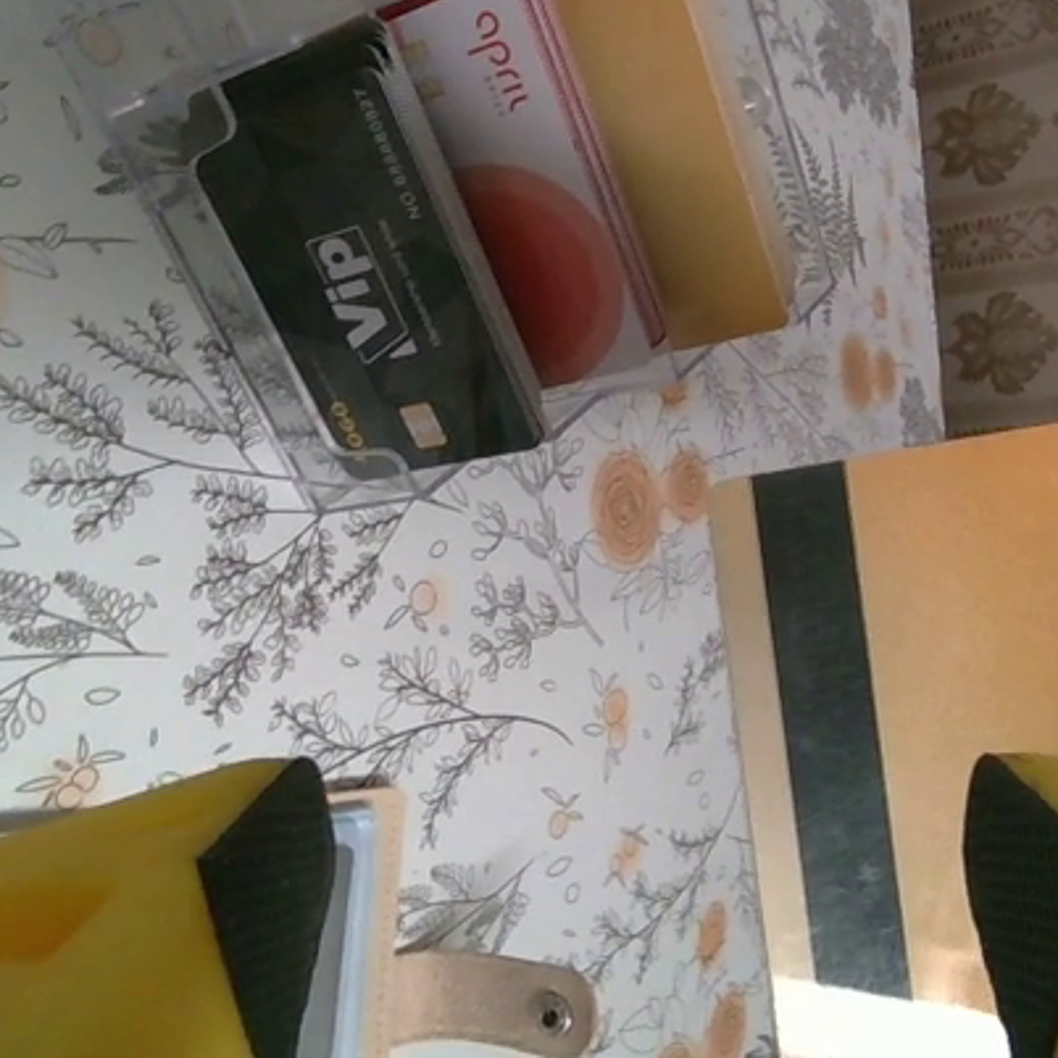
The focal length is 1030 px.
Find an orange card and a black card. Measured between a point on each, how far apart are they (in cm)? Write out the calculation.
Orange card: at (672, 140), depth ~ 22.2 cm
Black card: at (369, 280), depth ~ 21.9 cm
Offset in the image plane ~ 7.2 cm
Depth offset = 22.2 - 21.9 = 0.3 cm
Distance = sqrt(offset in the image plane**2 + depth offset**2) = sqrt(7.2**2 + 0.3**2) = 7.2 cm
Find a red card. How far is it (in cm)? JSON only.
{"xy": [543, 190], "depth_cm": 21.5}
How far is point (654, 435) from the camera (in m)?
0.366
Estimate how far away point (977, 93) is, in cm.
68.7
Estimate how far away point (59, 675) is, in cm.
19.3
